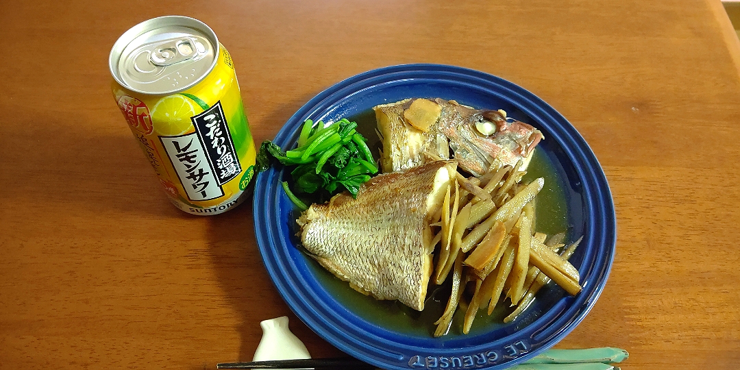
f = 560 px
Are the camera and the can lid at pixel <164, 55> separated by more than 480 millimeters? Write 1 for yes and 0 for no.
0
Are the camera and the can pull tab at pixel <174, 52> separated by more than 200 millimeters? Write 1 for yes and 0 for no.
1
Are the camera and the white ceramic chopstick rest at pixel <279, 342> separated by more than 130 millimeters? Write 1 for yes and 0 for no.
1
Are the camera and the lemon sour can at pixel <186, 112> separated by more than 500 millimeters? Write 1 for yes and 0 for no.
0
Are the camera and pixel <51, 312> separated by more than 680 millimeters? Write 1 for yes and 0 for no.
0
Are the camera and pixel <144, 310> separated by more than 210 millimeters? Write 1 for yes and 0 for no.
1
